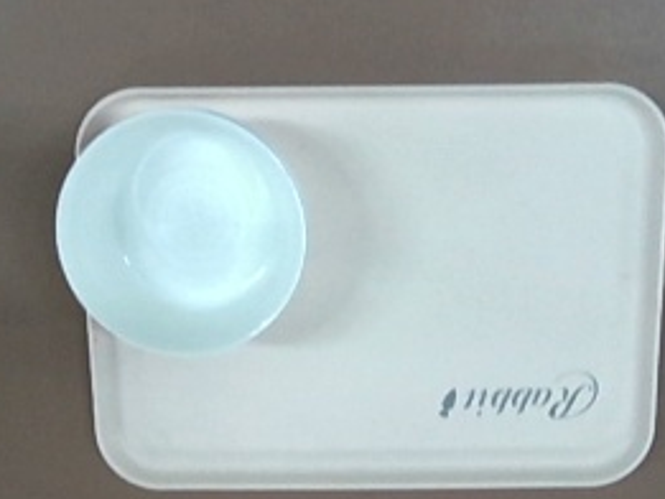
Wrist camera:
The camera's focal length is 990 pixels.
- Tell me if the small white bowl at (182, 238) would slide into a 30 centimetres opening without touching the sides.
- Yep.
- distance camera the small white bowl at (182, 238)
- 51.3 centimetres.
